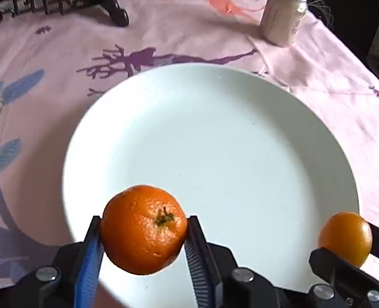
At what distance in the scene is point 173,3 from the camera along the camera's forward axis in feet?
1.443

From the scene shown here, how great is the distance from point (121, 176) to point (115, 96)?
0.073 meters

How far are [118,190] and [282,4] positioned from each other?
0.352 m

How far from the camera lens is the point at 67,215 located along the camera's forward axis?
0.539 feet

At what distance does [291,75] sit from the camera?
1.145 ft

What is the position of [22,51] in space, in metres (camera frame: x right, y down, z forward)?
(-0.227, -0.147, 0.312)

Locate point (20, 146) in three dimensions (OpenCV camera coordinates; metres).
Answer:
(-0.159, -0.007, 0.225)

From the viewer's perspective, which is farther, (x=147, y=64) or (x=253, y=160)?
(x=147, y=64)

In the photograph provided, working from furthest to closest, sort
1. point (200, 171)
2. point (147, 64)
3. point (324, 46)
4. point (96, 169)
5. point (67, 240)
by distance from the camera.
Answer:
point (324, 46) > point (147, 64) > point (200, 171) > point (96, 169) > point (67, 240)

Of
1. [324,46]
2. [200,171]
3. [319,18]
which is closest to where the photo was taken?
[200,171]

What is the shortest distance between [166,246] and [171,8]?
16.97 inches

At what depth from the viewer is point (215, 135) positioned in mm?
266

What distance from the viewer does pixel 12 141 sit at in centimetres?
22.7

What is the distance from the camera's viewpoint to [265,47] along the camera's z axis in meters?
0.392

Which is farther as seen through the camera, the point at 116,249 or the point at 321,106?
the point at 321,106

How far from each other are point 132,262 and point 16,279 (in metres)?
0.133

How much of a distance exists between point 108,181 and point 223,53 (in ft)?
0.800

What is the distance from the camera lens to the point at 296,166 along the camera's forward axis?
26.1 centimetres

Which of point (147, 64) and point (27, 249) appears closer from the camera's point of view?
point (27, 249)

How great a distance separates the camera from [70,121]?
249 mm

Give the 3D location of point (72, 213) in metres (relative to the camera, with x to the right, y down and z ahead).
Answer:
(-0.077, 0.040, 0.168)

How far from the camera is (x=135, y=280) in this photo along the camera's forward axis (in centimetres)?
16.8

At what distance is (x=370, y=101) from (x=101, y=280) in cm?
42.2
